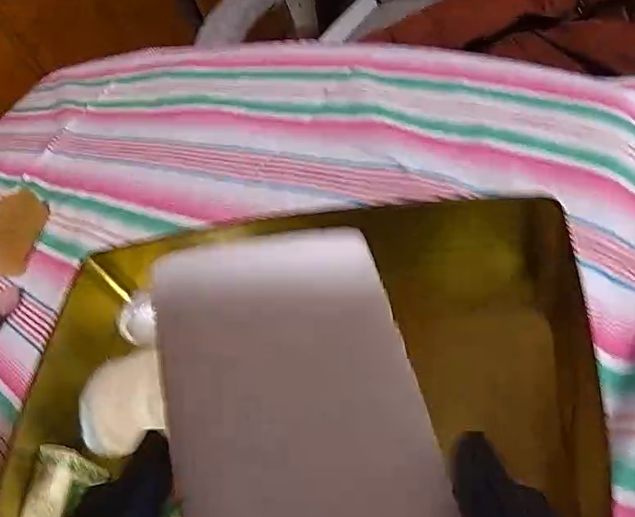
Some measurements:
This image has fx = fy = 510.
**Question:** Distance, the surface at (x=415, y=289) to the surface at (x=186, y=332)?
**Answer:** 5.9 inches

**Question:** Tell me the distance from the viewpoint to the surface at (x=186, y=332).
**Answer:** 5.5 inches

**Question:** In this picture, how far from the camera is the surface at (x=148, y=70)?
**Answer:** 20.7 inches

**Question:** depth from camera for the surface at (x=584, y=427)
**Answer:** 6.9 inches

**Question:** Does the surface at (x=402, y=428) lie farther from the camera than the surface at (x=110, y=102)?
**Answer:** No

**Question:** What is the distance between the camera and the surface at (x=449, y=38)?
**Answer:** 19.3 inches

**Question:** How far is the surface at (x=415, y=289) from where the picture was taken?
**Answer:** 10.2 inches

